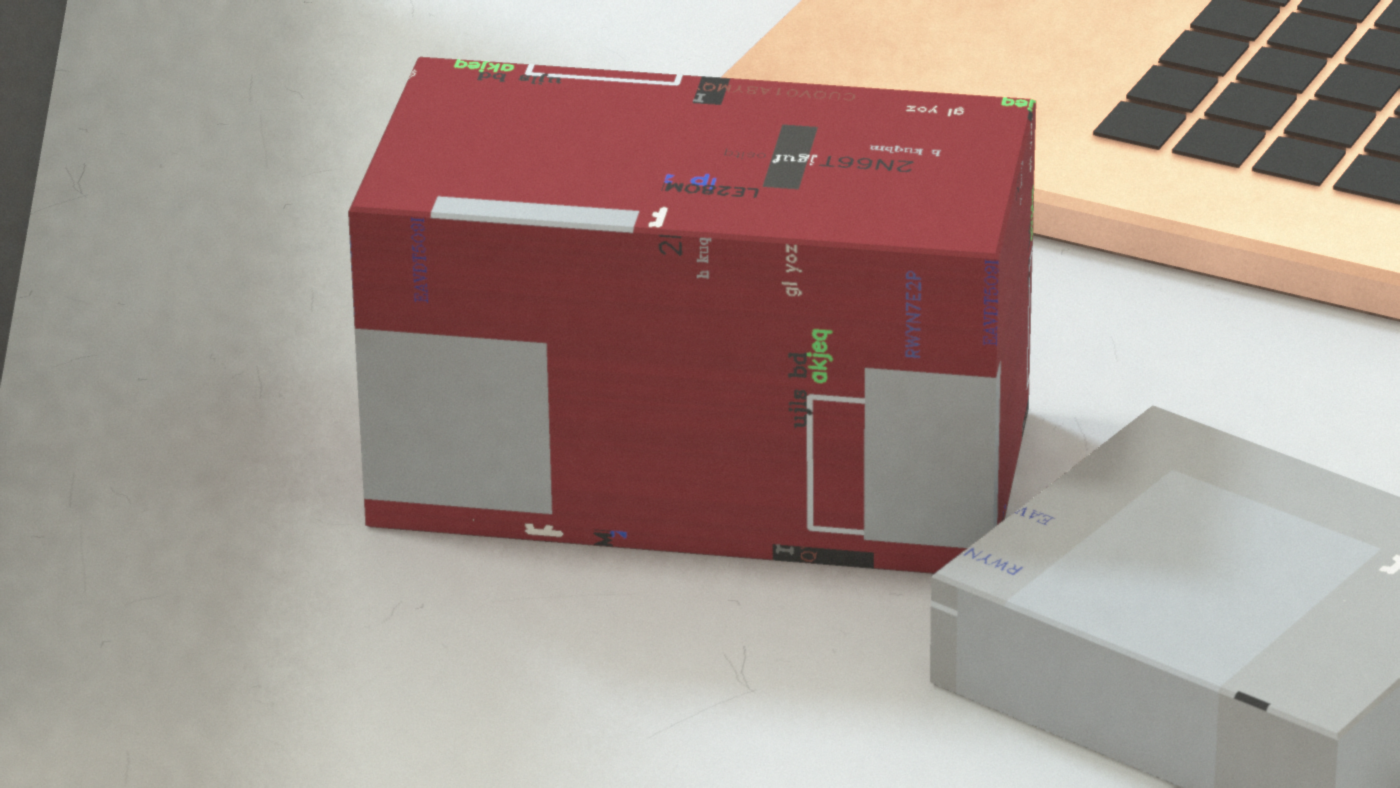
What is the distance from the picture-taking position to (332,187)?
3.847 feet

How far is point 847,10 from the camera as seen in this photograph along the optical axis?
1217 millimetres

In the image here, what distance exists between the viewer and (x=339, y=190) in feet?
3.84

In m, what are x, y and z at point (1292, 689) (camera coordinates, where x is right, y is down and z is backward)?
(0.109, 0.054, -0.956)

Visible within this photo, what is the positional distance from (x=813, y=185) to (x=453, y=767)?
0.445ft

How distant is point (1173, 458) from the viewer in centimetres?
102.3

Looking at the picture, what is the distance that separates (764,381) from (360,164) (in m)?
0.19

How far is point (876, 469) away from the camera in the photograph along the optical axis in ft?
3.36

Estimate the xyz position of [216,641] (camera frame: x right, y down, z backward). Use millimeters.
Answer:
(-94, 48, -1019)

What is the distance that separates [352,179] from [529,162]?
0.505 ft

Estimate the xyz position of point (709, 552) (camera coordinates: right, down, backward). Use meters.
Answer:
(0.002, 0.032, -1.042)

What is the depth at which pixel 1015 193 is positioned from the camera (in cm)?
101.9

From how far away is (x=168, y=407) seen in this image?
1093 millimetres

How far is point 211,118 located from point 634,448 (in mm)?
210

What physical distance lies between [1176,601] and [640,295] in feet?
0.40

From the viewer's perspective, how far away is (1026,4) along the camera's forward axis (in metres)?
1.22

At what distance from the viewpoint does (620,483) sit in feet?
3.40

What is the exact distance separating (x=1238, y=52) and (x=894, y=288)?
218 mm
